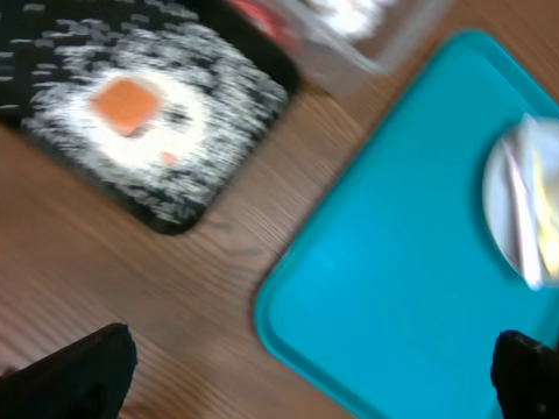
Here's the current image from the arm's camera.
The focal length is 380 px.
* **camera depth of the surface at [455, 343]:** 0.386 m
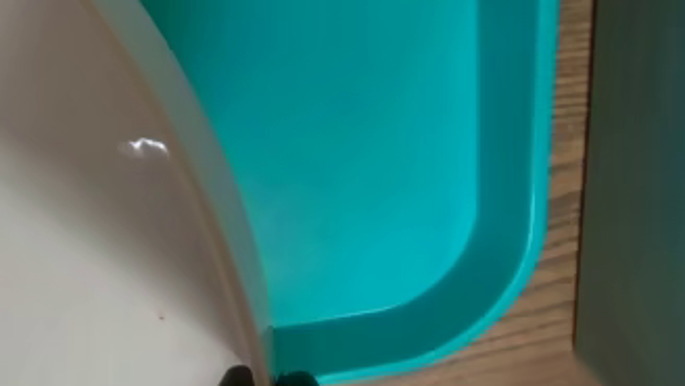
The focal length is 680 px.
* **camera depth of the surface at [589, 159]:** 0.220 m
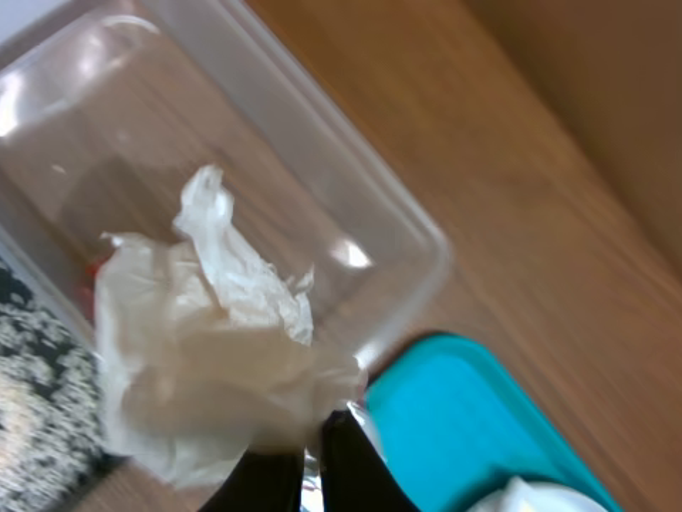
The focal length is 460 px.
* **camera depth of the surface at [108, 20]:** 0.338 m
